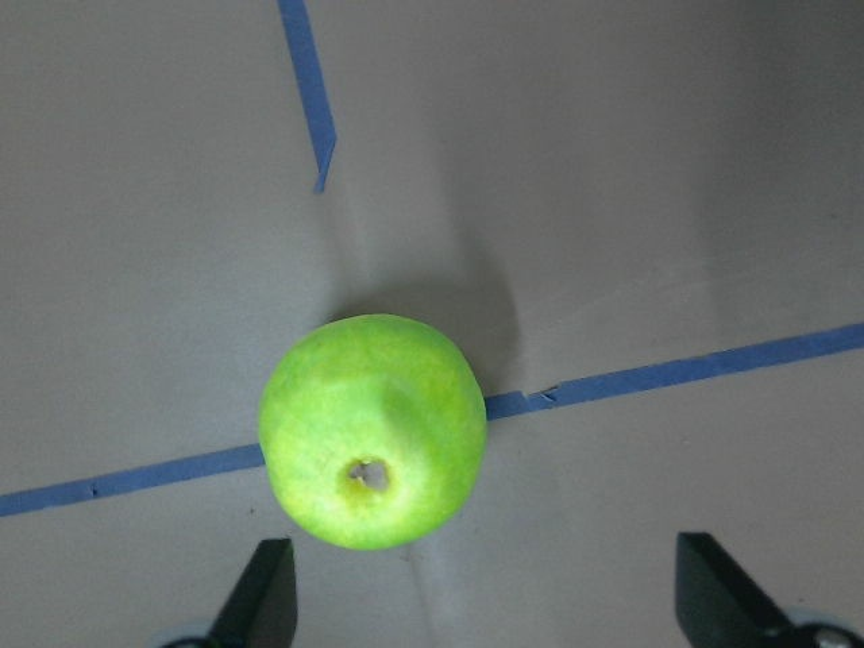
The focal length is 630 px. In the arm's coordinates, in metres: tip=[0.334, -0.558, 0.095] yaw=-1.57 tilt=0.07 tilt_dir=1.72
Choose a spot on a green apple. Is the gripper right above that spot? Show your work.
Green apple: pixel (373, 411)
Where the gripper would land: (481, 482)
Gap right in the picture ≈ -0.033 m
Gap up in the picture ≈ 0.027 m
Picture right, in the arm's axes = (cos(yaw), sin(yaw)) = (cos(-1.57), sin(-1.57)) = (0.001, -1.000)
Picture up, in the arm's axes = (-sin(yaw), cos(yaw)) = (1.000, 0.001)
Move = gap right · picture right + gap up · picture up = -0.033 · (0.001, -1.000) + 0.027 · (1.000, 0.001) = (0.027, 0.033) m
Goal = tip + move = (0.334, -0.558) + (0.027, 0.033) = (0.361, -0.525) m
Length of the move = √(0.027² + 0.033²) = 0.043 m
Lined up (within 0.02 m)? 0.043 ≥ 0.02, so no
